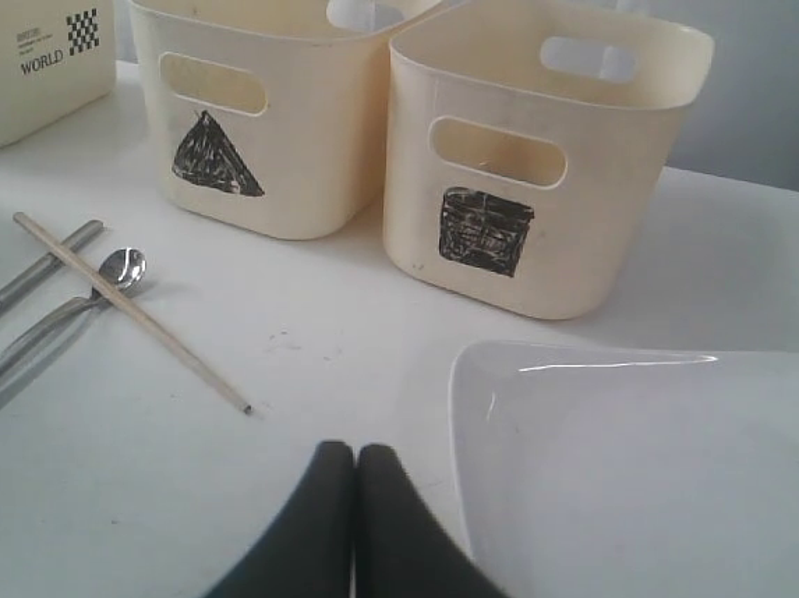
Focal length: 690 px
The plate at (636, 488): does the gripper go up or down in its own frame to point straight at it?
Down.
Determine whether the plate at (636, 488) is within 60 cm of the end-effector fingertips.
Yep.
